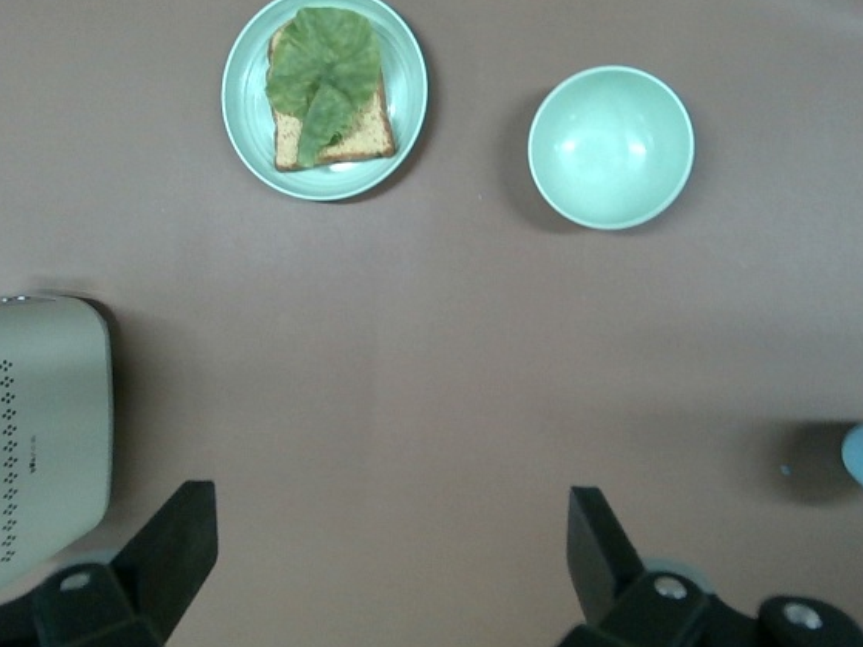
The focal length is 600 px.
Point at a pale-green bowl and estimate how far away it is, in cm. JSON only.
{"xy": [613, 132], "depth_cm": 53.7}
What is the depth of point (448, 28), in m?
0.562
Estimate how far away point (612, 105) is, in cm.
52.8
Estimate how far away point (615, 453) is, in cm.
56.4
